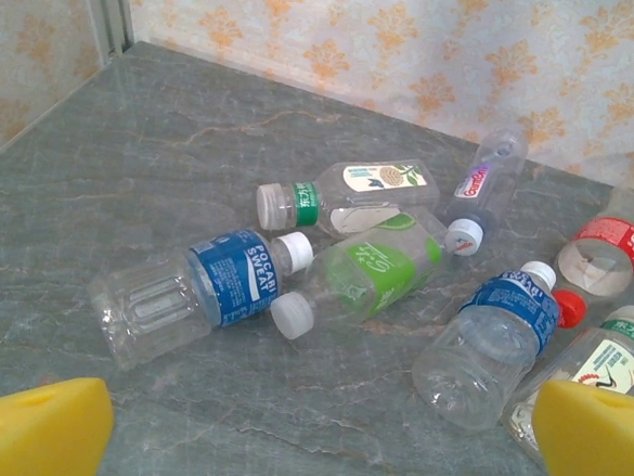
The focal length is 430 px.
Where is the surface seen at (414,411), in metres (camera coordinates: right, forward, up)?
(0.072, 0.313, -0.128)

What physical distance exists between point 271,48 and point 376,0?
146 millimetres

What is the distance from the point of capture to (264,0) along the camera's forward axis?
20.13 inches

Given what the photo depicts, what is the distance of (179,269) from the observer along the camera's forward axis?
11.12 inches

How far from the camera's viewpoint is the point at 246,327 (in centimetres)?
33.1

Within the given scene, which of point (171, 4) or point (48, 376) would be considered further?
point (171, 4)

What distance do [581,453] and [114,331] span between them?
245 millimetres

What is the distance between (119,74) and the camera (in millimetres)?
510

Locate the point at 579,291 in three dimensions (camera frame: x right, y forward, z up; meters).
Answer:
(0.251, 0.404, -0.051)

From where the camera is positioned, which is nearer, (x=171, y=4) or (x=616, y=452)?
(x=616, y=452)

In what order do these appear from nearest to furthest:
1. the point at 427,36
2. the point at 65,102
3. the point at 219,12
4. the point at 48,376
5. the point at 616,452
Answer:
the point at 616,452 < the point at 48,376 < the point at 65,102 < the point at 427,36 < the point at 219,12

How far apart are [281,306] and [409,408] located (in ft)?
0.402

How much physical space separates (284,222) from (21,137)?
283 mm

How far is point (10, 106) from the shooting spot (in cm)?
46.0

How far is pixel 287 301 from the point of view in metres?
0.304

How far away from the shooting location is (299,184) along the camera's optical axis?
0.374 meters

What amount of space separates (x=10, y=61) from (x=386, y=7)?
0.410 metres

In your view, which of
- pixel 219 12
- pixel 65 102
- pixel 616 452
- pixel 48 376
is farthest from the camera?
pixel 219 12

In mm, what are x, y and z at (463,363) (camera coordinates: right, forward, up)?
(100, 290, -86)

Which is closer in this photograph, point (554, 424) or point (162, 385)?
point (554, 424)

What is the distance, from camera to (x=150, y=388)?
290 millimetres

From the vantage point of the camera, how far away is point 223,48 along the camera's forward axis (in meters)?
0.566

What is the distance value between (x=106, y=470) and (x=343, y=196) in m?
0.258
